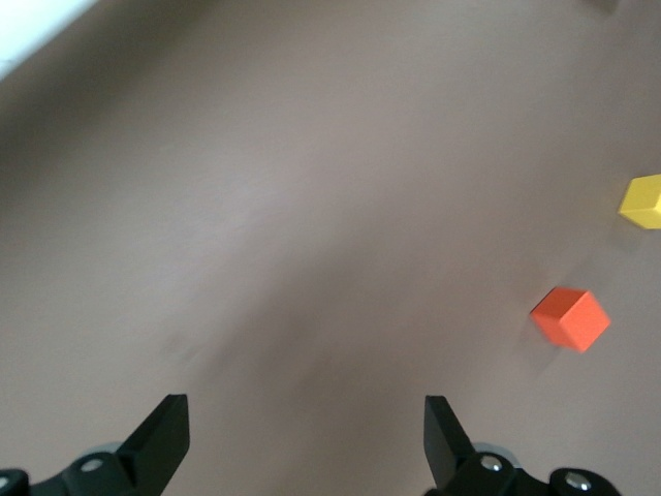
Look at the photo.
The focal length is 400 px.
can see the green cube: No.
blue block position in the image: No blue block visible.
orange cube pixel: (570, 319)
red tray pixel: Can't see any red tray.
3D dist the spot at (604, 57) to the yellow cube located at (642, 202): 0.190 m.
